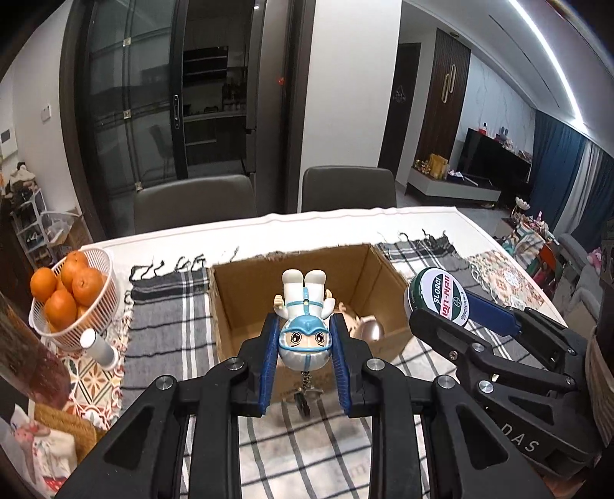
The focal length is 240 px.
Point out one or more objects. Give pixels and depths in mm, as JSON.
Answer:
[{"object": "checked cloth", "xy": [169, 307], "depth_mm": 393}, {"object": "cardboard box", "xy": [238, 303], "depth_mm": 334}]

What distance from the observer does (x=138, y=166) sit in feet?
3.79

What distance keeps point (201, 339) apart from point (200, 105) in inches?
138.08

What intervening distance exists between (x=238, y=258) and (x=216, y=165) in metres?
2.92

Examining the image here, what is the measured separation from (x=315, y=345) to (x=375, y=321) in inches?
10.40

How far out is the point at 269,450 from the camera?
23.6 cm

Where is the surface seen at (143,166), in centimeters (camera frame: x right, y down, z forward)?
(-103.2, -60.6, 117.0)

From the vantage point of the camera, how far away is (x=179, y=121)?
1.06 metres

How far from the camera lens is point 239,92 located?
2.64 metres

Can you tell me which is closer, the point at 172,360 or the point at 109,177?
the point at 172,360

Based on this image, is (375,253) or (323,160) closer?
(375,253)

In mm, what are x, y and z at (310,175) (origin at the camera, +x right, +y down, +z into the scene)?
(20, -270, 715)

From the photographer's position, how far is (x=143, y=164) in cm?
116.2

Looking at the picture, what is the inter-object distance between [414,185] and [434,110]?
1011 millimetres

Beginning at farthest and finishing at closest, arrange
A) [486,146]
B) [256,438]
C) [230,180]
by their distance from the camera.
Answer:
[486,146]
[230,180]
[256,438]

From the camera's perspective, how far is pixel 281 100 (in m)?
1.29

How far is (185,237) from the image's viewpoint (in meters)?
0.56

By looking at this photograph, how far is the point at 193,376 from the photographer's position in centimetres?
30.3
